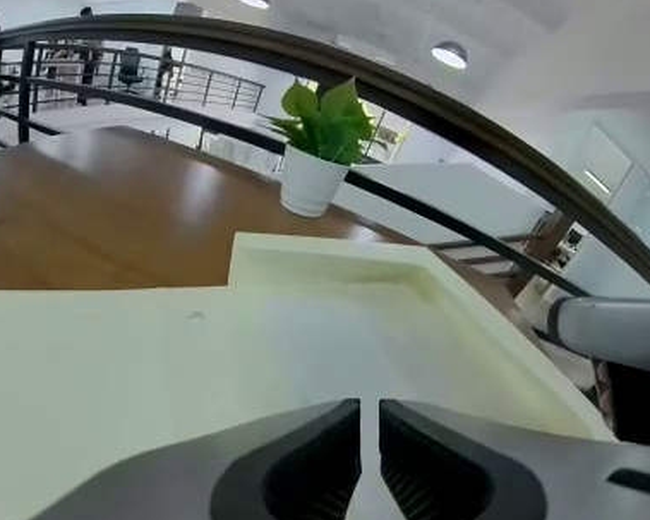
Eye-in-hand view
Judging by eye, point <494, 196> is 71.7 inches from the camera.
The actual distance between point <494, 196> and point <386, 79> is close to 74.4 inches.
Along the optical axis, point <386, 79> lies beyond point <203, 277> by 7.8 inches.
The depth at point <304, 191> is 15.4 inches.
